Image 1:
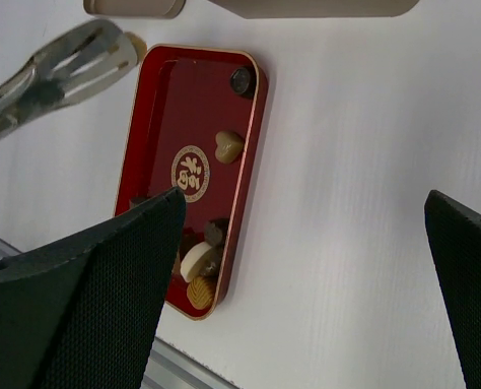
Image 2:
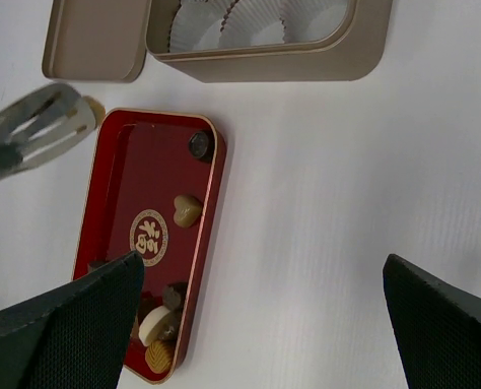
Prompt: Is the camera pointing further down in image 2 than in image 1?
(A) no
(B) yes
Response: A

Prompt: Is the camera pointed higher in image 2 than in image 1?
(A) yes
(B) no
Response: A

